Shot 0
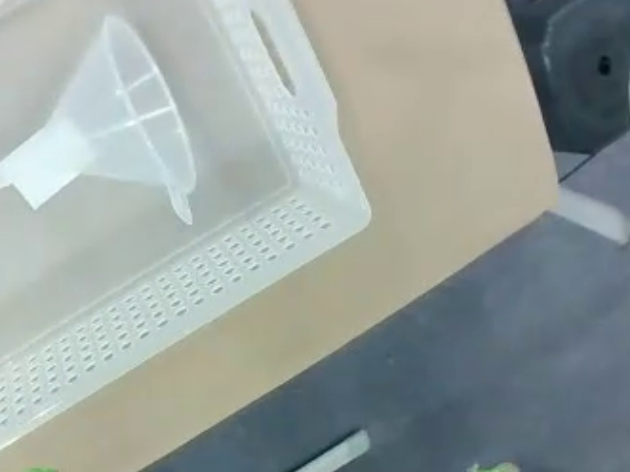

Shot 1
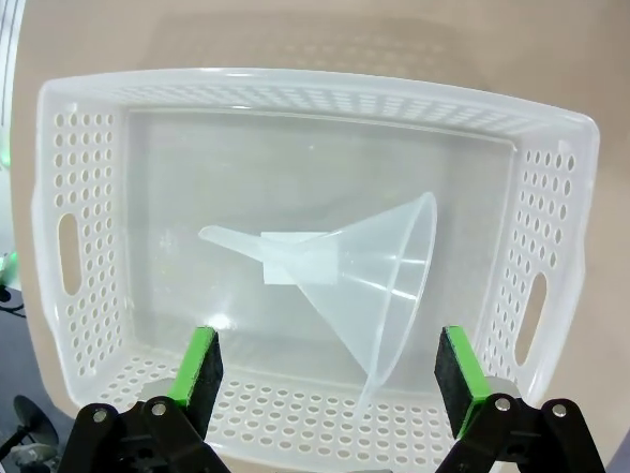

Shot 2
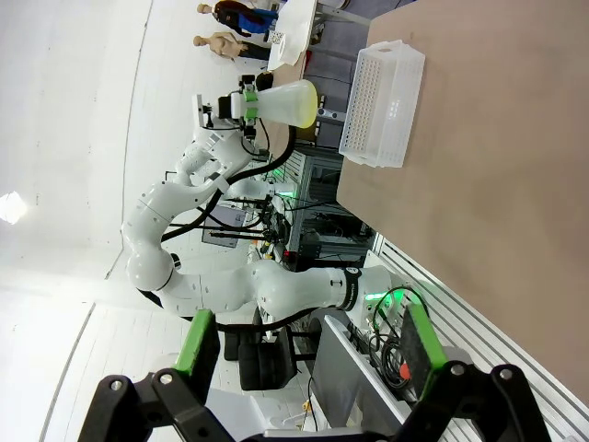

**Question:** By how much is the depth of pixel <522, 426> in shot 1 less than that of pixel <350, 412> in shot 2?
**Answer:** 34.2 inches

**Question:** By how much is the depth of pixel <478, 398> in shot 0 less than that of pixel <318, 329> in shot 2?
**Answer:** 54.6 inches

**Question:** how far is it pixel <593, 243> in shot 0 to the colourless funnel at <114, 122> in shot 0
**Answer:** Approximately 65.9 inches

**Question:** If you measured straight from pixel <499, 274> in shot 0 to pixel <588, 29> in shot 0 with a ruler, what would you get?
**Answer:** Approximately 30.4 inches

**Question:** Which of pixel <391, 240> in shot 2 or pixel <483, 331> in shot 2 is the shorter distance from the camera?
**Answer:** Pixel <483, 331> in shot 2

